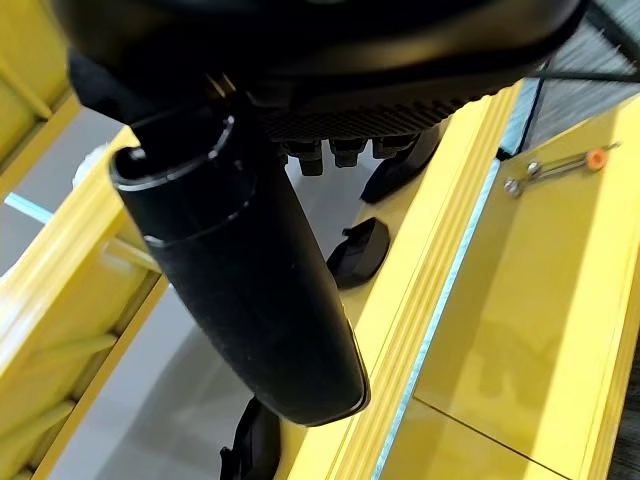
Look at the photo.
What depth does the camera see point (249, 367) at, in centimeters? about 7.8 cm
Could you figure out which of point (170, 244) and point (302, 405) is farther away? point (302, 405)
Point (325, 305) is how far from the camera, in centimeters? about 8.0 cm
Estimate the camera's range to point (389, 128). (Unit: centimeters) about 7.3 cm
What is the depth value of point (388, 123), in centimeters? about 7.0 cm
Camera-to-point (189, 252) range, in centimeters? about 6.2 cm
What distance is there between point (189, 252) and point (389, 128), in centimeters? about 5.4 cm
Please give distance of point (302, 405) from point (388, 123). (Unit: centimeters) about 8.1 cm
